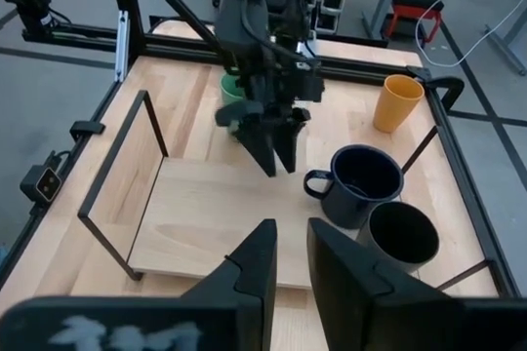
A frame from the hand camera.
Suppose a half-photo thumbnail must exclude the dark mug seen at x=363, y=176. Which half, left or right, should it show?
left
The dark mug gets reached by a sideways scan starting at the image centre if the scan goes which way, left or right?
right
